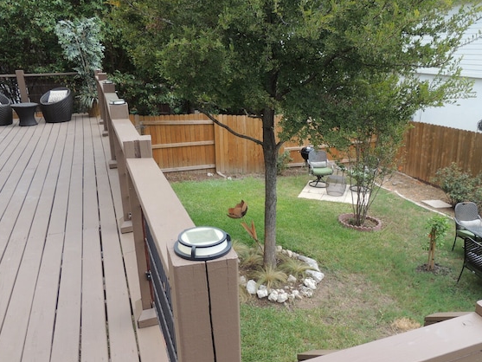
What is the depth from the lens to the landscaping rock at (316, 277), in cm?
663.5
